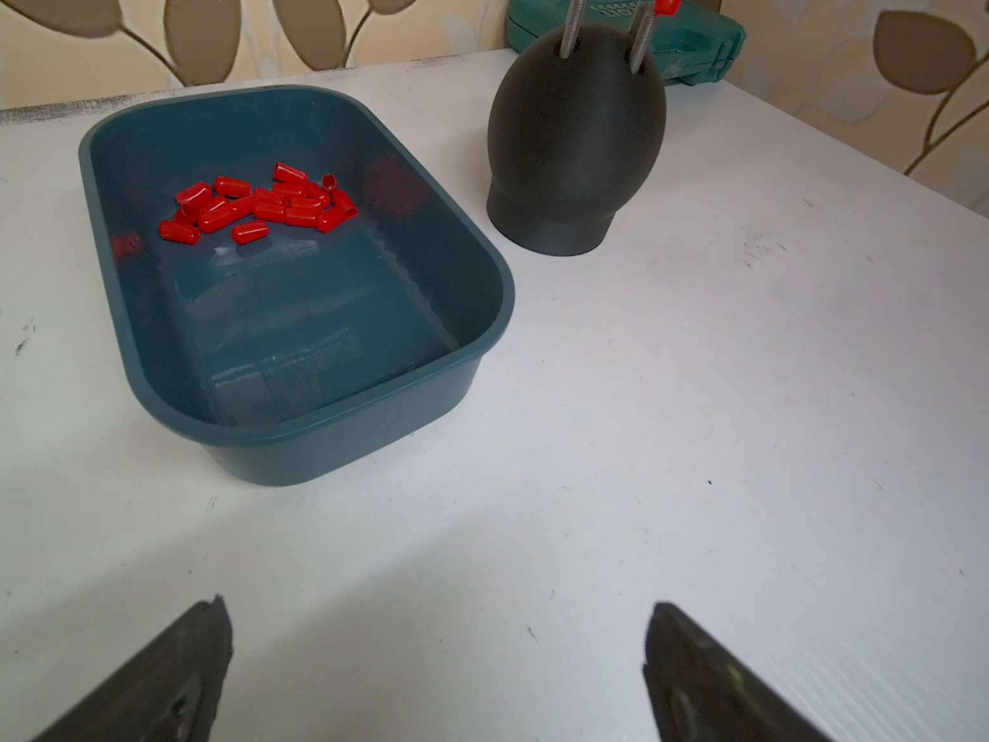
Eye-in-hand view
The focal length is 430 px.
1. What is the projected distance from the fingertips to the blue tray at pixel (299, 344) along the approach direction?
17 centimeters along the approach axis.
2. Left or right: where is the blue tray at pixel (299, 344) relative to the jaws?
Left, as far as I can tell.
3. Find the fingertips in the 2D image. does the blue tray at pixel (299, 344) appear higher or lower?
The blue tray at pixel (299, 344) is higher in the 2D image.
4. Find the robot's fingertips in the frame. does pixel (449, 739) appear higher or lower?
Pixel (449, 739) is lower in the frame.
